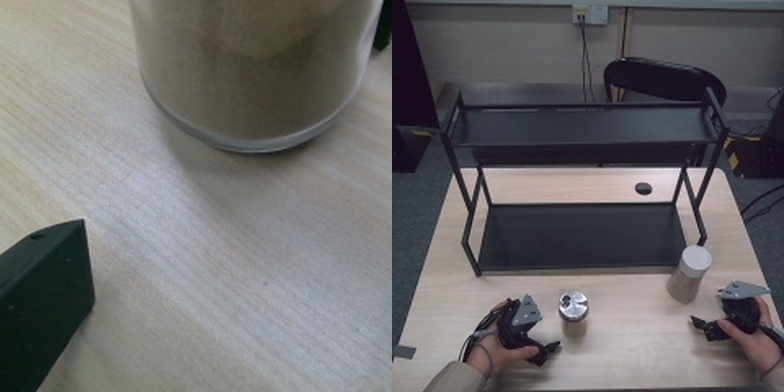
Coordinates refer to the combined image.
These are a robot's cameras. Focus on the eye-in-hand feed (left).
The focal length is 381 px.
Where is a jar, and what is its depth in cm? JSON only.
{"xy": [256, 70], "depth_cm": 11.7}
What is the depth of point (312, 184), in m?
0.154
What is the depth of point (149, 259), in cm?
13.8
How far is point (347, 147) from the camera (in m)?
0.162
